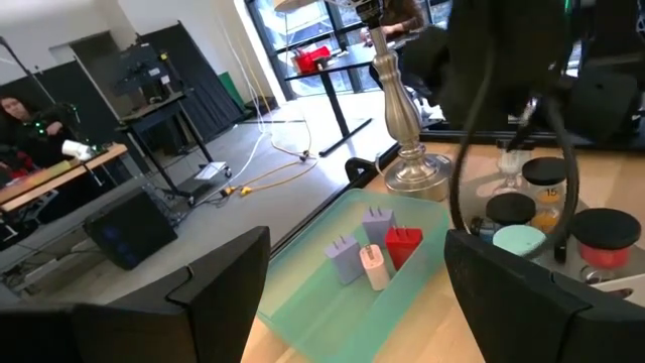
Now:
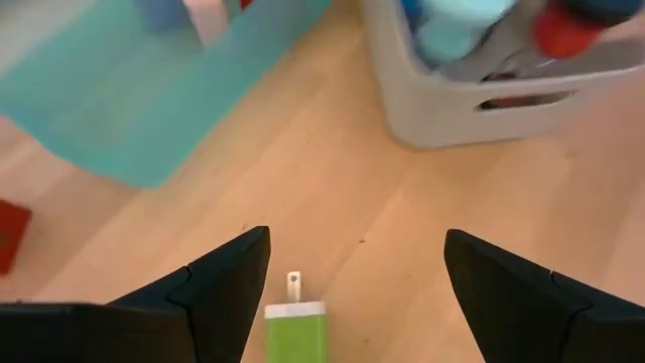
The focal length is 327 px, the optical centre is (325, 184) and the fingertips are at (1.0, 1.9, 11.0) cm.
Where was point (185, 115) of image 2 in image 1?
[370, 335]
